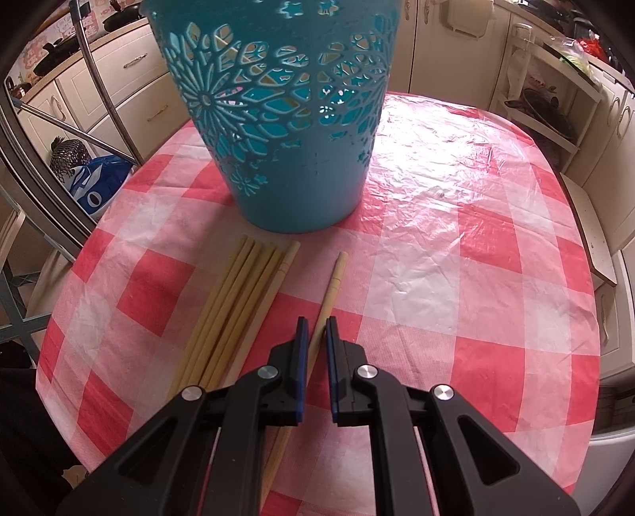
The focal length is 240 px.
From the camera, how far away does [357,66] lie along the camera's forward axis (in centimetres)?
6.8

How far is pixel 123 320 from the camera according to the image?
0.13 meters

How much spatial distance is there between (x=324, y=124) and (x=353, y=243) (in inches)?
3.19

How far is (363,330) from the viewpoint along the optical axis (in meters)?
0.13

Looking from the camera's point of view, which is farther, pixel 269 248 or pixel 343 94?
pixel 269 248

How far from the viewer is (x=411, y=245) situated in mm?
150

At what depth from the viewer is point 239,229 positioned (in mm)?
164

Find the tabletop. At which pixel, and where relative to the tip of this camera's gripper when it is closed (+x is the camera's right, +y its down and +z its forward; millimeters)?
(457,254), offset (92, -44, 15)

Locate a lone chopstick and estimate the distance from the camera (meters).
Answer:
(331, 286), 0.139 meters

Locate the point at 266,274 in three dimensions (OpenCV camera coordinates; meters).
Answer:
(-0.031, 0.005, 0.146)

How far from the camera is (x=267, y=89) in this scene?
6.9cm

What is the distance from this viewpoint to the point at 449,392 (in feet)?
0.21

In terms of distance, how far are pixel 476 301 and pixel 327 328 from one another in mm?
95

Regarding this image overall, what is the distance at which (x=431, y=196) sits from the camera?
0.17 m

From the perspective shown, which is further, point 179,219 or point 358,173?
point 179,219

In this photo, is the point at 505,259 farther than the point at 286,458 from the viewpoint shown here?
Yes

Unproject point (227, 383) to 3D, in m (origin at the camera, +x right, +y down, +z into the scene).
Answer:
(-0.049, 0.063, 0.114)

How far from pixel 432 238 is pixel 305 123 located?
0.367 ft

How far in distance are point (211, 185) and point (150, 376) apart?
0.16 metres
